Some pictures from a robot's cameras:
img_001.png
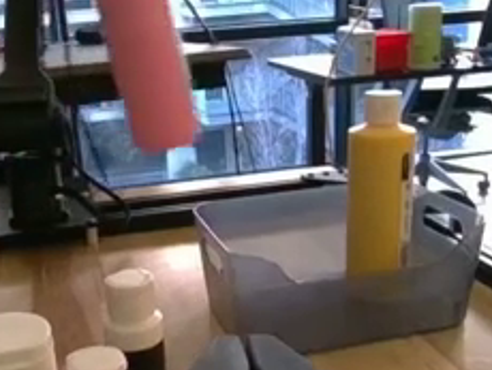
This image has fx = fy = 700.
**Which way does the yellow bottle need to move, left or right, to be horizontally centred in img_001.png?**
Left

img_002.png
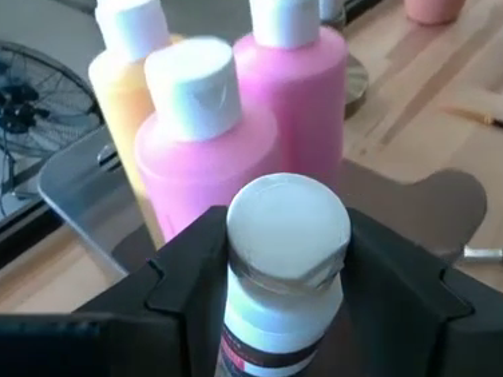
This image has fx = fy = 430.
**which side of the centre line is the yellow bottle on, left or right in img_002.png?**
Left

